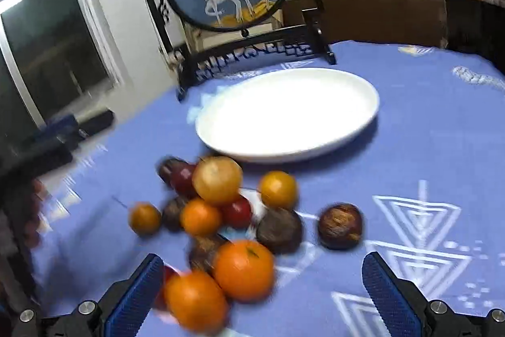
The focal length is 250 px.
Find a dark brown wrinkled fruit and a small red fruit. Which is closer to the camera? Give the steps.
Dark brown wrinkled fruit: pixel (342, 221), depth ~ 18.8 cm
Small red fruit: pixel (236, 213), depth ~ 22.2 cm
Comparison: 18.8 < 22.2
Answer: dark brown wrinkled fruit
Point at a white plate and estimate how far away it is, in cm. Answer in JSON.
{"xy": [290, 115], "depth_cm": 35.5}
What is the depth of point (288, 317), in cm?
16.0
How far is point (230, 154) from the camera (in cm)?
26.6
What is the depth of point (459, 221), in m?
0.171
